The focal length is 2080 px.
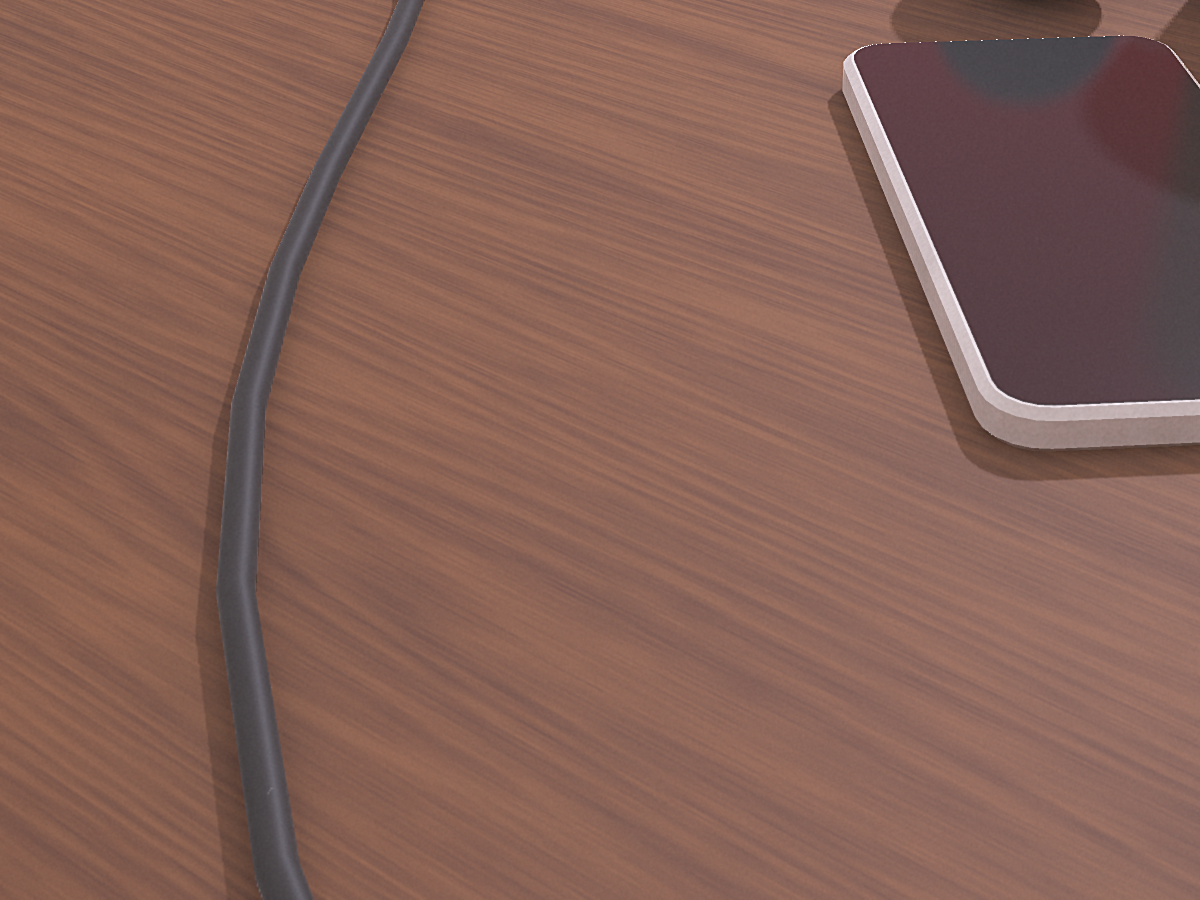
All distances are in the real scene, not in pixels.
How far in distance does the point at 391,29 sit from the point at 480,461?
16.0 cm

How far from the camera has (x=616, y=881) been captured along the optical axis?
243mm

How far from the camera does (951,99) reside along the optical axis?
1.334 ft

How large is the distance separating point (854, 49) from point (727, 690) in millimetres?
216

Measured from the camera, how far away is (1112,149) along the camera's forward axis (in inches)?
15.25

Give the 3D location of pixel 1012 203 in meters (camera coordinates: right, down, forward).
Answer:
(0.073, -0.044, 0.369)

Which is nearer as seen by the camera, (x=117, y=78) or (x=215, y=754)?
(x=215, y=754)

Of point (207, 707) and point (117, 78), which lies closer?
point (207, 707)

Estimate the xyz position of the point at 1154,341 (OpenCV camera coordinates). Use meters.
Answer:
(0.088, -0.017, 0.329)

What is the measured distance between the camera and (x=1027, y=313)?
0.337 metres

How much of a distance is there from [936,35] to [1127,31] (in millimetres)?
42

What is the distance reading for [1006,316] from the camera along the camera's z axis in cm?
33.6

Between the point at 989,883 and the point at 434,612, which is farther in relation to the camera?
the point at 434,612

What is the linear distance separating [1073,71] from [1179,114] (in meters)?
0.027

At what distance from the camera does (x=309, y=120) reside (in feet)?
1.377

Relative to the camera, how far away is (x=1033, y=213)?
0.366 m

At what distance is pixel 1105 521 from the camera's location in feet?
0.993
